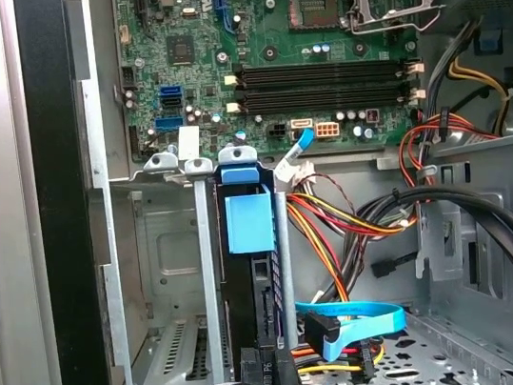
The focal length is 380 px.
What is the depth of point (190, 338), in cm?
27.1
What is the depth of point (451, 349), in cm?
24.7
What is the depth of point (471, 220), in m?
0.297
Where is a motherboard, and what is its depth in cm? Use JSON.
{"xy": [251, 65], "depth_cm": 30.2}
